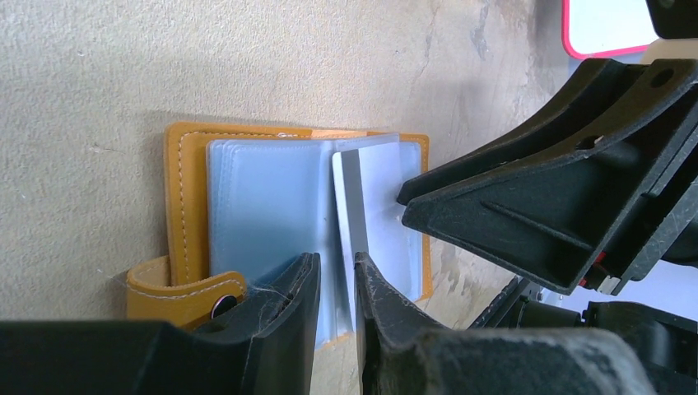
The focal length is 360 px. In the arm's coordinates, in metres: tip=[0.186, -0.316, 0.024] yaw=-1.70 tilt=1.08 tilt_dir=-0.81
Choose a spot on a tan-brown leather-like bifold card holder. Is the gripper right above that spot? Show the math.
Tan-brown leather-like bifold card holder: at (185, 197)
Going straight down, the gripper lands at: (325, 258)
Offset right in the picture ≈ -0.059 m
Offset up in the picture ≈ 0.029 m
Picture right, in the arm's axes = (cos(yaw), sin(yaw)) = (cos(-1.70), sin(-1.70)) = (-0.129, -0.992)
Picture up, in the arm's axes = (-sin(yaw), cos(yaw)) = (0.992, -0.129)
Move = offset right × picture right + offset up × picture up = -0.059 × (-0.129, -0.992) + 0.029 × (0.992, -0.129) = (0.036, 0.055) m
Target = tip + move = (0.186, -0.316) + (0.036, 0.055) = (0.222, -0.261) m
Length of the move = √(0.036² + 0.055²) = 0.066 m
Lined up (within 0.02 m)? 0.066 ≥ 0.02, so no
